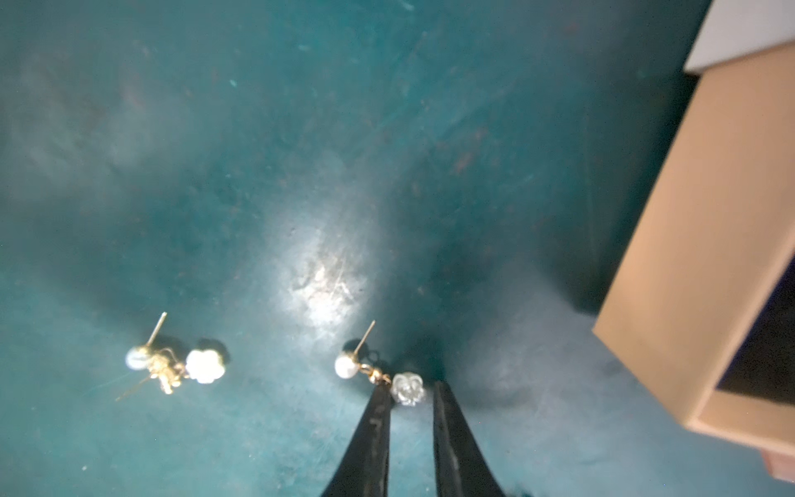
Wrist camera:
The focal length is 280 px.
Operator: Gripper needs to face the small glinting earring at 407,389. What's the shift across and up/down?
Robot: 0.2 cm to the left, 0.3 cm up
